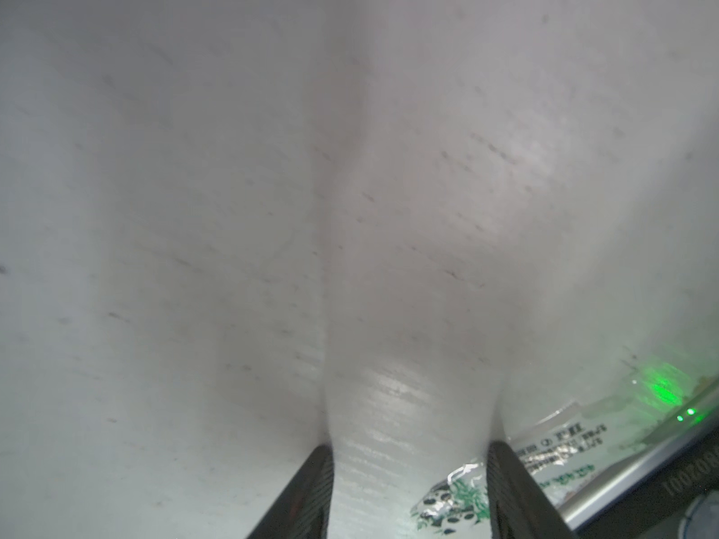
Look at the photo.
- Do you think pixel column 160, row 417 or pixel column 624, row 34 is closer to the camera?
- The closer one is pixel column 624, row 34.
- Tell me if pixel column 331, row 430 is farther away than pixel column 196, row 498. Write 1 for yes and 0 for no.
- 0
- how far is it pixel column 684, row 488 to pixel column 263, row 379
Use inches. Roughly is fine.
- It comes to 5 inches.
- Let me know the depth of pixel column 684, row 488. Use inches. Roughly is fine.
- Approximately 3 inches.
